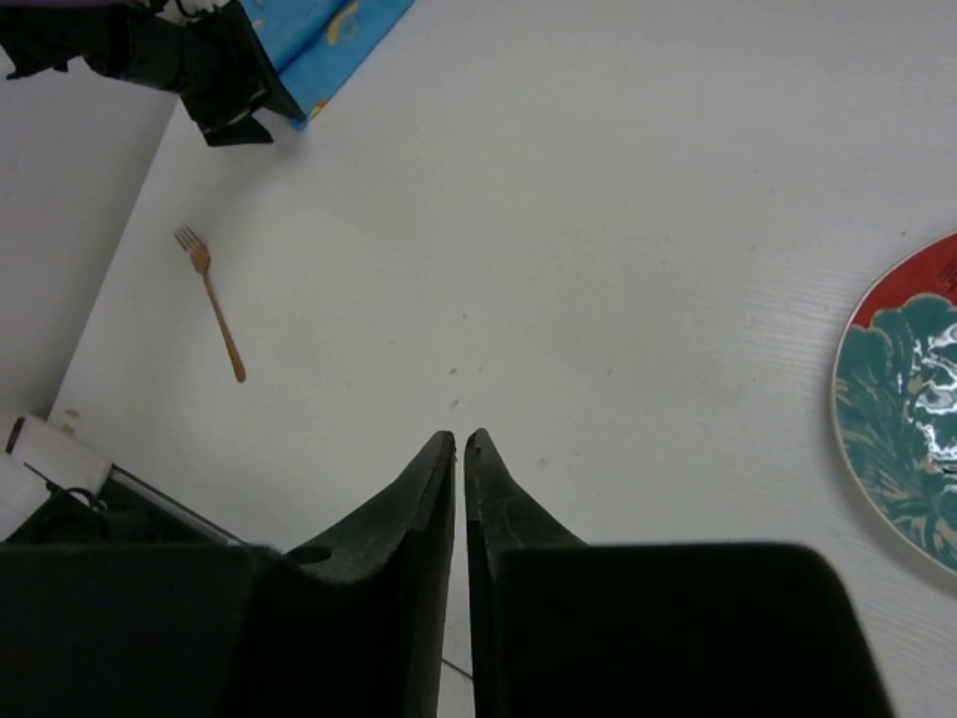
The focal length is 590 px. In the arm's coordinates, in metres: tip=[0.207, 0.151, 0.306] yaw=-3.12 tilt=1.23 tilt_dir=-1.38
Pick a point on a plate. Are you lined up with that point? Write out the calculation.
Plate: at (894, 370)
Spot straight below the gripper: (664, 511)
Error right in the image ≈ 0.143 m
Error up in the image ≈ 0.073 m
Image right, in the arm's axes = (cos(yaw), sin(yaw)) = (cos(-3.12), sin(-3.12)) = (-1.000, -0.022)
Image up, in the arm's axes = (-sin(yaw), cos(yaw)) = (0.022, -1.000)
Move = error right × image right + error up × image up = 0.143 × (-1.000, -0.022) + 0.073 × (0.022, -1.000) = (-0.141, -0.076) m
Goal = tip + move = (0.207, 0.151) + (-0.141, -0.076) = (0.066, 0.075) m
Distance to move = √((-0.141)² + (-0.076)²) = 0.160 m
Lined up (within 0.02 m)? 0.160 ≥ 0.02, so no
